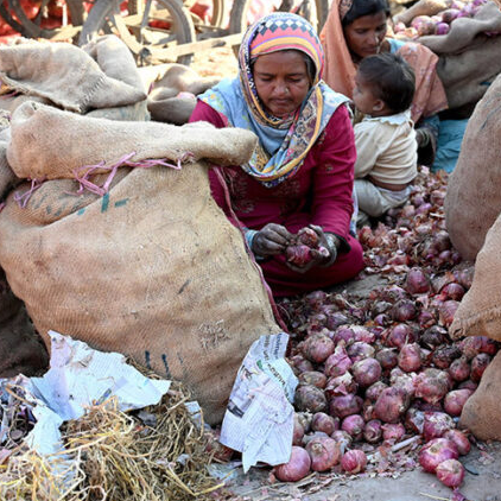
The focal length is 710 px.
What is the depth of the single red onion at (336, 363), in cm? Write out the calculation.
Opposite edges: (345, 348), (325, 374)
Physical size ~ 10.6 cm
Size in pixels = sqrt((345 - 325)**2 + (374 - 348)**2) = 33 px
Distance = focal length * physical size / size in pixels = 710 * 10.6 / 33 = 228.1 cm
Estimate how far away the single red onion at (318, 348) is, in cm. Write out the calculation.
Opposite edges: (329, 337), (307, 359)
Physical size ~ 10.5 cm
Size in pixels = sqrt((329 - 307)**2 + (359 - 337)**2) = 31 px
Distance = focal length * physical size / size in pixels = 710 * 10.5 / 31 = 240.5 cm
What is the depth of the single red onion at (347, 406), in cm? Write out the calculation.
Opposite edges: (328, 406), (362, 406)
Physical size ~ 10.2 cm
Size in pixels = 362 - 328 = 34 px
Distance = focal length * physical size / size in pixels = 710 * 10.2 / 34 = 213.0 cm
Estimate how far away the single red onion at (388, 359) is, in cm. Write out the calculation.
Opposite edges: (375, 357), (398, 357)
Physical size ~ 7.6 cm
Size in pixels = 398 - 375 = 23 px
Distance = focal length * physical size / size in pixels = 710 * 7.6 / 23 = 234.6 cm
